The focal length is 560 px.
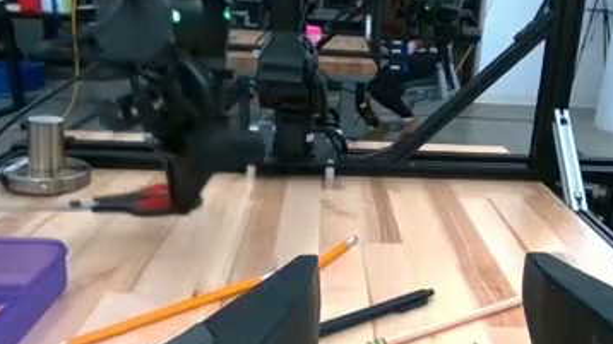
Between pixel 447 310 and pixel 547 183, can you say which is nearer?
pixel 447 310

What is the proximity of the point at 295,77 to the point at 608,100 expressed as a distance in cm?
400.0

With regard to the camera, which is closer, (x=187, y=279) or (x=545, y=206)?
(x=187, y=279)

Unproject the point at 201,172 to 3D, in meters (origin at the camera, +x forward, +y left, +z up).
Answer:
(0.540, 0.097, 0.000)

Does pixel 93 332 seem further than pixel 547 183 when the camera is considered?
No

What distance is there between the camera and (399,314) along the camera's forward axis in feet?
1.48

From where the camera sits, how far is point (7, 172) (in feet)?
2.29

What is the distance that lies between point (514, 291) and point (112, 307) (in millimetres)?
344

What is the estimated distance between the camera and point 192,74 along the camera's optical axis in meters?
0.48

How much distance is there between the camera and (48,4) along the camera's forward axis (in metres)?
3.85

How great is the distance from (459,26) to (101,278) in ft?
5.81

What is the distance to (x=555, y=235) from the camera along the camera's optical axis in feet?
1.99

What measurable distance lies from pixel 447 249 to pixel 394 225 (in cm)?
7.7

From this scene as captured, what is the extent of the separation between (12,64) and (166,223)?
3.86 m

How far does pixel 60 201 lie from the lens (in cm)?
67.7

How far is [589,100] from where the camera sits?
4.22m

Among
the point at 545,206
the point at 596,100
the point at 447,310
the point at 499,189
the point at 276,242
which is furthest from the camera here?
the point at 596,100

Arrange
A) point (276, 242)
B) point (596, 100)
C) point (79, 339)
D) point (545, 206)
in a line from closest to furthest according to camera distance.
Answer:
1. point (79, 339)
2. point (276, 242)
3. point (545, 206)
4. point (596, 100)

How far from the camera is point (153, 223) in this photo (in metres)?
0.62

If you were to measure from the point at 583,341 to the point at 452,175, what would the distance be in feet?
2.40

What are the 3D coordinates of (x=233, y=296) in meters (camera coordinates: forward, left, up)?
(0.484, 0.061, -0.107)

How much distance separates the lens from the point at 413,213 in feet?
2.17

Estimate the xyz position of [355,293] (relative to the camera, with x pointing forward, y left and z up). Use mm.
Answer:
(482, -43, -106)
